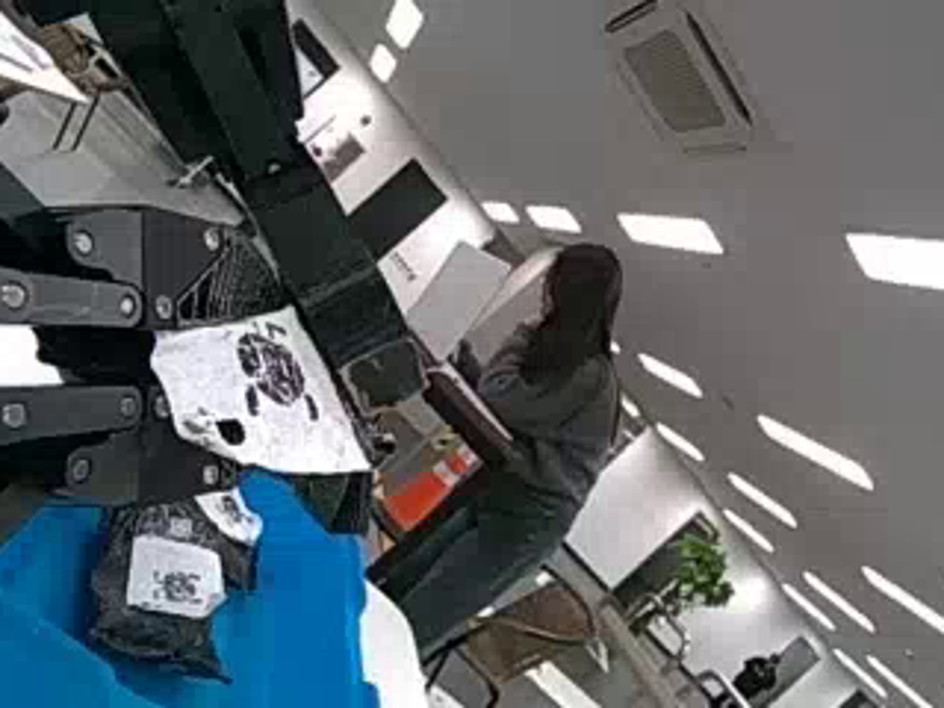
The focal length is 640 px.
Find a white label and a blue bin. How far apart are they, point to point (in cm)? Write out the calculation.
White label: pixel (175, 567), depth ≈ 38.9 cm
Blue bin: pixel (19, 659), depth ≈ 23.9 cm
Offset in the image plane ≈ 2.2 cm
Depth offset = 38.9 − 23.9 = 15.0 cm
Distance = √(offset in the image plane² + depth offset²) = √(2.2² + 15.0²) = 15.2 cm
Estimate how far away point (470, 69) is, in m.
5.601
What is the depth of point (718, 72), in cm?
278.3
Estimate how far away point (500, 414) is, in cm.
154.8
